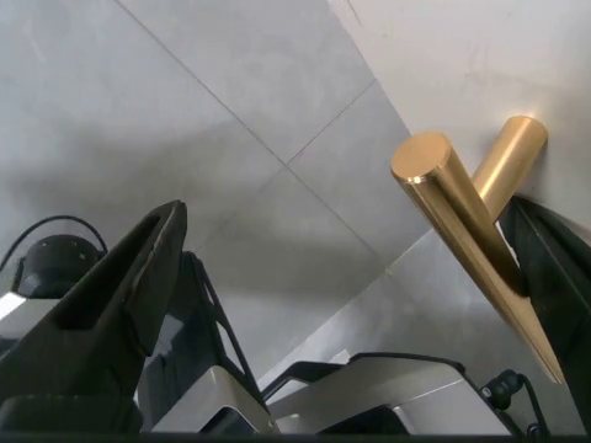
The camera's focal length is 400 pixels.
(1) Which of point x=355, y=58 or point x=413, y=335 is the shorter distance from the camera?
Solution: point x=355, y=58
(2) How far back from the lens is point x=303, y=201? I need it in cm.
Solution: 73.6 cm
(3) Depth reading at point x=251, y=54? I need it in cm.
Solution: 57.5 cm
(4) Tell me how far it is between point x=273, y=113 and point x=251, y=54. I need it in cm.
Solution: 9.2 cm
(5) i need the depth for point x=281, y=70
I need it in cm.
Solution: 59.1 cm
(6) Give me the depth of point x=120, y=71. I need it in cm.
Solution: 56.3 cm
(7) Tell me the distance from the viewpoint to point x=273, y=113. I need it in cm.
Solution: 62.5 cm
